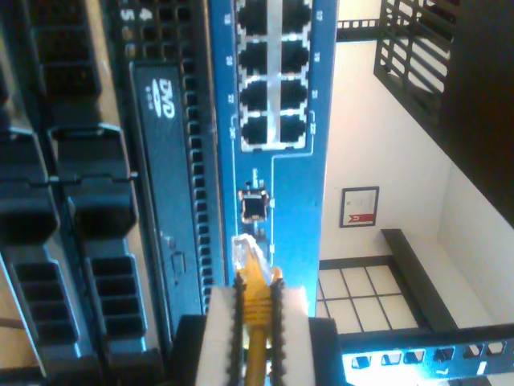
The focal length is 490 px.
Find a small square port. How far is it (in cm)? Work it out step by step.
Location: (254, 200)
Edge pixels: (242, 207), (268, 203)
Span in the image = √((268 − 242)² + (207 − 203)²) = 26 px
Physical span ≈ 1.1 cm
Distance from the camera = focal length × physical span ÷ span in the image = 490 × 1.1 ÷ 26 = 20.7 cm
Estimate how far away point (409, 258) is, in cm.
280.7
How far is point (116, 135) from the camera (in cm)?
17.1
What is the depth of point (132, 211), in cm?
18.8
